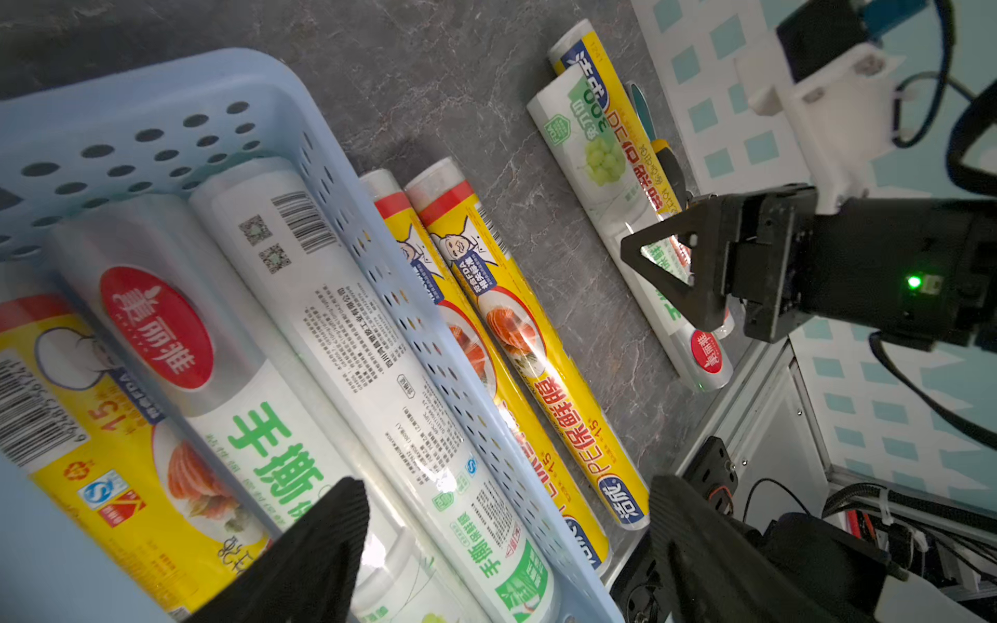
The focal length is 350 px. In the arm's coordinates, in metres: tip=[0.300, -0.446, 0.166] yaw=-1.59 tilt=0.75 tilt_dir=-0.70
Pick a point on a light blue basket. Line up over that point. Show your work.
Light blue basket: at (116, 137)
Where the gripper would land: (403, 423)
Gap right in the image ~ -0.104 m
Gap up in the image ~ 0.103 m
Image right, in the arm's axes = (cos(yaw), sin(yaw)) = (cos(-1.59), sin(-1.59)) = (-0.019, -1.000)
Image up, in the arm's axes = (-sin(yaw), cos(yaw)) = (1.000, -0.019)
Move = gap right * image right + gap up * image up = -0.104 * (-0.019, -1.000) + 0.103 * (1.000, -0.019) = (0.105, 0.102) m
New position = tip + move = (0.300, -0.446) + (0.105, 0.102) = (0.405, -0.344) m
Distance to move = sqrt(0.105**2 + 0.102**2) = 0.146 m
Already lined up (within 0.02 m)? 0.146 >= 0.02, so no
